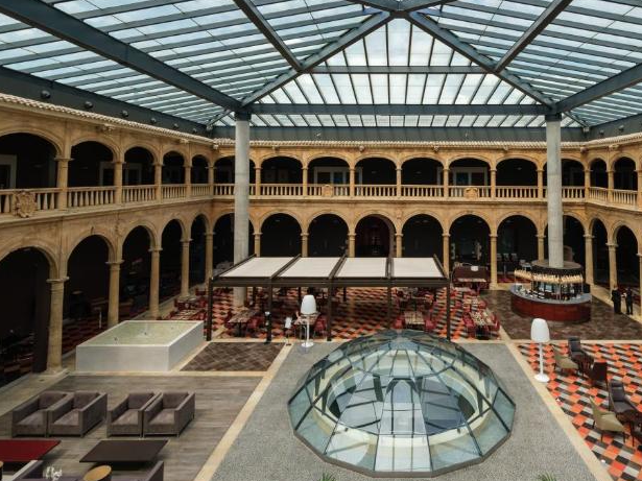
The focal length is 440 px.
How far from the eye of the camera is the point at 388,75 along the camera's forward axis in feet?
66.7

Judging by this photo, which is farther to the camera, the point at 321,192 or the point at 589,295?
the point at 321,192

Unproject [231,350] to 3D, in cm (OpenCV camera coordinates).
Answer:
(-323, 419, 1708)

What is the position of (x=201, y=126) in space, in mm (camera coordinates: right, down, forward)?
(-6911, -6819, 28654)

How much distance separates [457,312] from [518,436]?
11.2 meters

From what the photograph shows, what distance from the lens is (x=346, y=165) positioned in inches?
1200

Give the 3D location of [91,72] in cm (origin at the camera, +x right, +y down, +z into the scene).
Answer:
(-768, -571, 1686)

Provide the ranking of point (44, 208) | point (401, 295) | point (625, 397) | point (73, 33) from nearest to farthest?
1. point (625, 397)
2. point (73, 33)
3. point (44, 208)
4. point (401, 295)

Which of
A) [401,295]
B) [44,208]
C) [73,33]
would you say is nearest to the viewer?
[73,33]

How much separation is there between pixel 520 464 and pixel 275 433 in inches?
222

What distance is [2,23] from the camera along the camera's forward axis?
40.5 ft

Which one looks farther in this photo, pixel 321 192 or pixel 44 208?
pixel 321 192

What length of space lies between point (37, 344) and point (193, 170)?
61.4 feet

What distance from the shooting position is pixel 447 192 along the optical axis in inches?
1020

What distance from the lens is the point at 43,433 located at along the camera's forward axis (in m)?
11.3

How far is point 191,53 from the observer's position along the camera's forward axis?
16.7m

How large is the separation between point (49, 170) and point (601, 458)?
19.0m

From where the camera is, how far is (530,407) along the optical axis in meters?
11.0

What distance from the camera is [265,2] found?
13538mm

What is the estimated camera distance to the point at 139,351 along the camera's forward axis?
15495mm

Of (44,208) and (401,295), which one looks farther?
(401,295)

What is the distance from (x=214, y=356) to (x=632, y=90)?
19934 mm

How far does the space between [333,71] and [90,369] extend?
15.1m
